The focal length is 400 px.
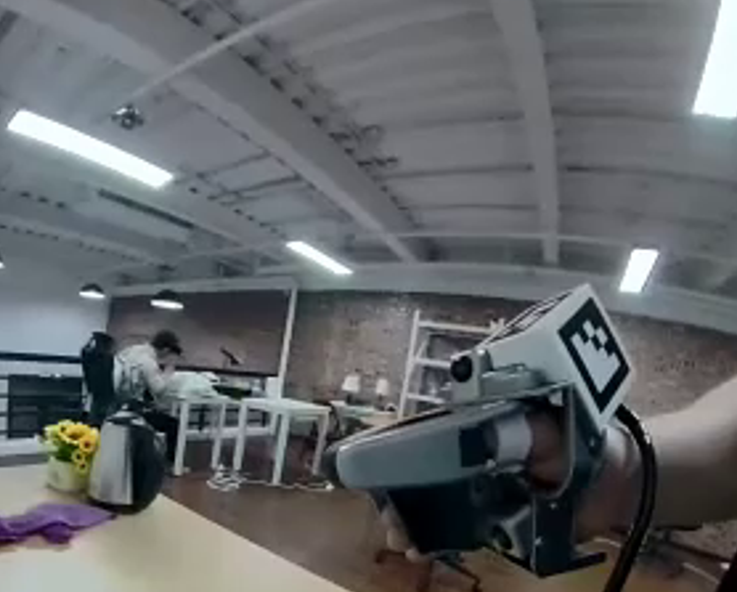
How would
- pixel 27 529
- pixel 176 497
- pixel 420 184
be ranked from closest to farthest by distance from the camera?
1. pixel 27 529
2. pixel 176 497
3. pixel 420 184

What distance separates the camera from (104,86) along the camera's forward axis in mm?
2420

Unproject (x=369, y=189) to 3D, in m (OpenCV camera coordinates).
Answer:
(0.032, -0.956, 3.907)

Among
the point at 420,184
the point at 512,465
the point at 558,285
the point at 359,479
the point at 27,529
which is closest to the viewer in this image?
the point at 359,479

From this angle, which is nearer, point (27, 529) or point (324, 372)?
point (27, 529)

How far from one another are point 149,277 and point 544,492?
19.944ft

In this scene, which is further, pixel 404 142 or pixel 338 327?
pixel 338 327

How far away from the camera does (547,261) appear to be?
475.0 cm

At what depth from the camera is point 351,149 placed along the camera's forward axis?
139.37 inches

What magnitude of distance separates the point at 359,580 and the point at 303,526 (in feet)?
2.455

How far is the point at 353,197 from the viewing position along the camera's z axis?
3.654m

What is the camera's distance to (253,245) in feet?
16.678

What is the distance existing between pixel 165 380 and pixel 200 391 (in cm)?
33.9

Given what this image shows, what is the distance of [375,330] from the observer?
5.360 m

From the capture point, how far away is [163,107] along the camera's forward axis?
2.815 metres

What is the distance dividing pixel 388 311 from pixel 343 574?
3.695 metres

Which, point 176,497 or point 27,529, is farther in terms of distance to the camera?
point 176,497

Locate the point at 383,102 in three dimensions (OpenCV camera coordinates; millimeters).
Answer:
(152, -1321, 2917)

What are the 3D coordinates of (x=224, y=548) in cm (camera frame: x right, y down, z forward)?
(-25.6, 48.4, 63.8)

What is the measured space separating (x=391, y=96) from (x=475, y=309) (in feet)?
9.530

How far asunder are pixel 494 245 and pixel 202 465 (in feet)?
13.294

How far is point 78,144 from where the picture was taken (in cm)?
207.3

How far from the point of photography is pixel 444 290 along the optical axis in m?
5.225
